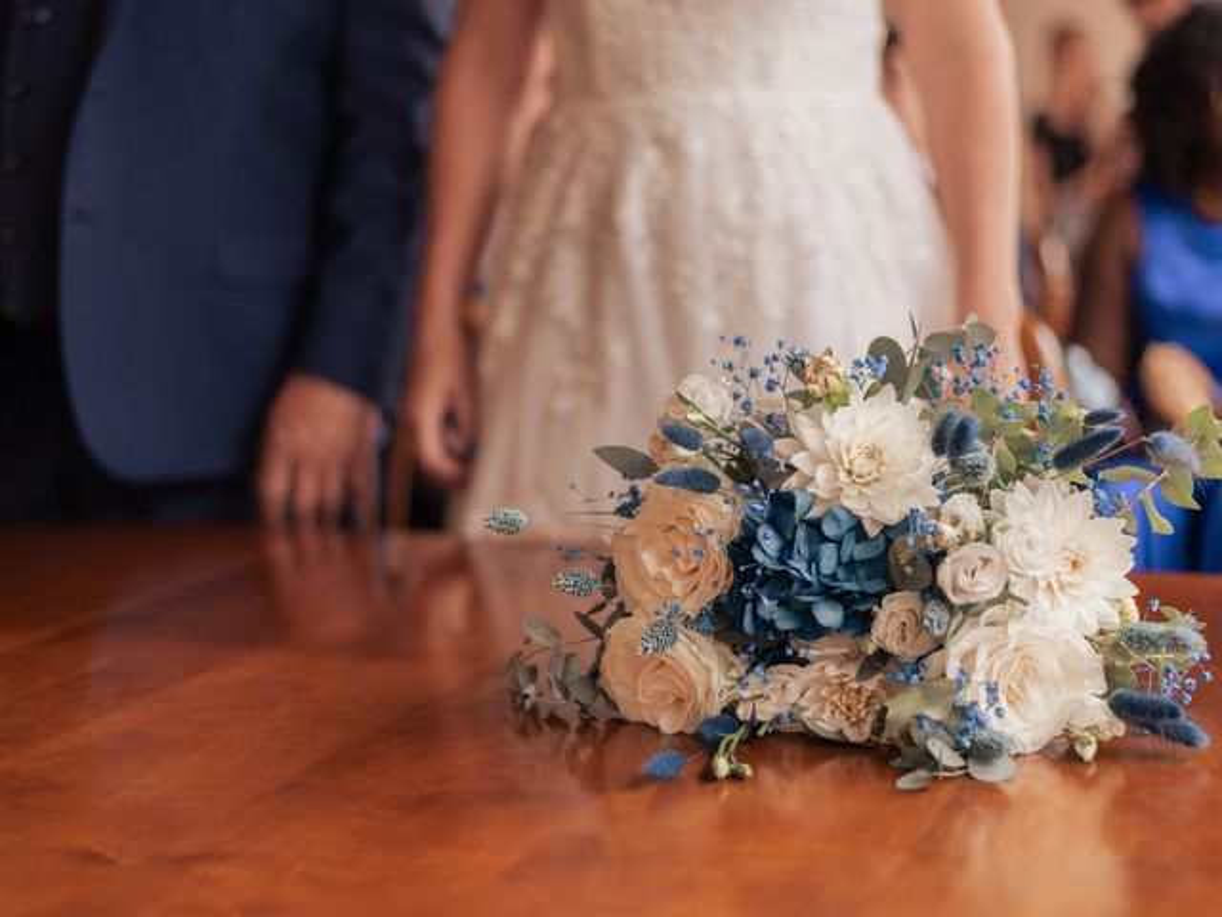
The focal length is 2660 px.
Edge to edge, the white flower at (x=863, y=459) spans 0.3ft.
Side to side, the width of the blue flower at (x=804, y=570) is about 0.3ft.
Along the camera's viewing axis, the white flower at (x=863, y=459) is 4.8ft out.
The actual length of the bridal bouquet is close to 1.4ft.
